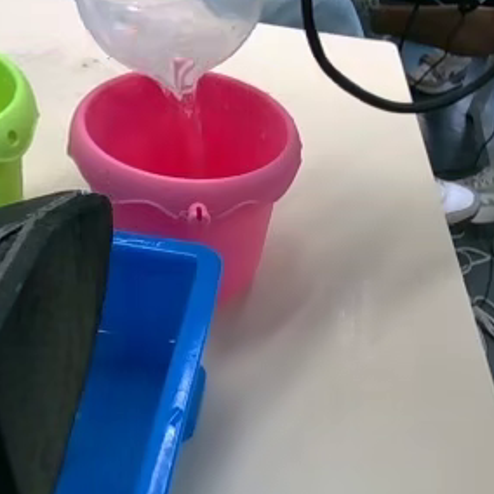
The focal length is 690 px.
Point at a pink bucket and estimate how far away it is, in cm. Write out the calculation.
Pixel: (133, 134)
Opposite edges: (92, 92), (271, 215)
Apparent size = √((271 − 92)² + (215 − 92)²) = 217 px
Real size ≈ 10.2 cm
Distance = focal length × real size ÷ apparent size = 690 × 10.2 ÷ 217 = 32.4 cm
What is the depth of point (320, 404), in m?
0.33
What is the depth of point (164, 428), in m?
0.22
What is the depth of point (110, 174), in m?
0.29
